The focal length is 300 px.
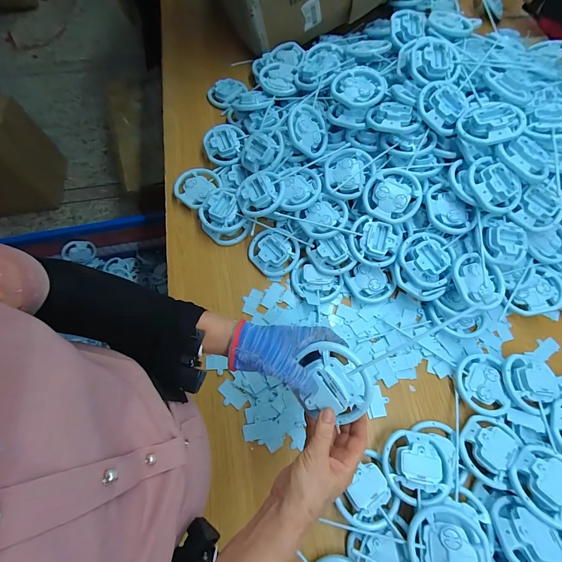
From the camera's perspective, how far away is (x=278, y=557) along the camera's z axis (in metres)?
0.280

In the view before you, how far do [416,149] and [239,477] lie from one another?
68.2cm

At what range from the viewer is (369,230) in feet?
1.874

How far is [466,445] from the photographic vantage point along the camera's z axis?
50.5 centimetres

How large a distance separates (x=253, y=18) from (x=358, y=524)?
1093 millimetres

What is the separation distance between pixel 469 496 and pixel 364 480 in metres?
0.169

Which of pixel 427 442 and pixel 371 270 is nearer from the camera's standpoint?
pixel 427 442

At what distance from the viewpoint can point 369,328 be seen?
0.578 metres

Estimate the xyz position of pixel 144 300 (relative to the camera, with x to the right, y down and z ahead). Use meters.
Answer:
(-0.174, 0.025, 0.380)

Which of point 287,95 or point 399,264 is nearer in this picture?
point 399,264

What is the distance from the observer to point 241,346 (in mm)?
351

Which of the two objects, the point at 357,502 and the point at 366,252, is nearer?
the point at 357,502

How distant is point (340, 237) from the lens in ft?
1.937

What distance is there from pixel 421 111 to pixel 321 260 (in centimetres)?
35.3

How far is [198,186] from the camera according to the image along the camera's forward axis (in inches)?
26.52

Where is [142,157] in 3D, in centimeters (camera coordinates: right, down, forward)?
(-66.9, -59.4, 143.3)

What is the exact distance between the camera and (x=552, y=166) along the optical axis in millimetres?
545

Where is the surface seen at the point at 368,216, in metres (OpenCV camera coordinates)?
(0.173, -0.128, 0.585)

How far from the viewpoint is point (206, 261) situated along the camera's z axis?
0.650 meters

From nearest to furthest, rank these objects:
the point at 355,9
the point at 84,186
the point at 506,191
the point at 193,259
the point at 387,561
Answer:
the point at 387,561
the point at 506,191
the point at 193,259
the point at 355,9
the point at 84,186

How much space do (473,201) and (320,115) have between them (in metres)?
0.365

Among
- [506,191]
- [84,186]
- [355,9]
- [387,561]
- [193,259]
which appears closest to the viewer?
[387,561]

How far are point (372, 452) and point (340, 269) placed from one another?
325mm
